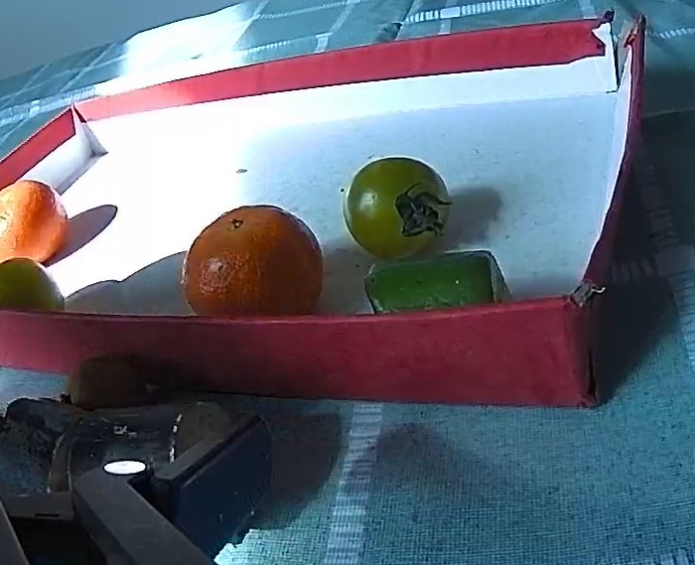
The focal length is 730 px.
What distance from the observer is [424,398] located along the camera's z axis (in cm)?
18.9

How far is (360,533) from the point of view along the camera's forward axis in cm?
16.7

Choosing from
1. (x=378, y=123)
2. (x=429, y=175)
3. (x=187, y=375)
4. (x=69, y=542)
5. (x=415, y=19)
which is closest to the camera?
(x=69, y=542)

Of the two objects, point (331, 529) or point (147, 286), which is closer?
point (331, 529)

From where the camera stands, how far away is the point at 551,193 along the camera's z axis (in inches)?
10.04

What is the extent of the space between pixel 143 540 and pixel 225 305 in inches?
5.58

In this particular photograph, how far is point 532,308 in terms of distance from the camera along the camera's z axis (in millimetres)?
158

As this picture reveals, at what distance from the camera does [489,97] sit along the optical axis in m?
0.324

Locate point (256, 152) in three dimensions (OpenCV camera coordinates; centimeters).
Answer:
(-4.5, -6.2, 35.6)

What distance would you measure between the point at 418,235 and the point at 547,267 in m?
0.042

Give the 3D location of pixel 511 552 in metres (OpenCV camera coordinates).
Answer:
(0.034, 0.058, 0.150)

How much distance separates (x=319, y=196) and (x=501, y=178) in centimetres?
7.5

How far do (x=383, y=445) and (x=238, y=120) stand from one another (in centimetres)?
24.0

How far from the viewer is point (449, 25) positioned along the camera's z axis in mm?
457

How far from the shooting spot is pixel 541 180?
0.264 meters

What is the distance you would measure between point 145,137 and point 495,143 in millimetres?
212

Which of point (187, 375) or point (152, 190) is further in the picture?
point (152, 190)

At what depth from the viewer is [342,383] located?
19.4cm

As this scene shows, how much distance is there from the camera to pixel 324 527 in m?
0.171

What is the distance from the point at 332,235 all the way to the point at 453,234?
0.156 feet

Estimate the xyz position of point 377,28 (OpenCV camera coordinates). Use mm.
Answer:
(17, -172, 486)

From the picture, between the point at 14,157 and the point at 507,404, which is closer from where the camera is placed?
the point at 507,404

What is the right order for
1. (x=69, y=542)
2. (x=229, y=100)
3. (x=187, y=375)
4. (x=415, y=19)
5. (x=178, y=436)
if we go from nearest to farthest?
(x=69, y=542) → (x=178, y=436) → (x=187, y=375) → (x=229, y=100) → (x=415, y=19)
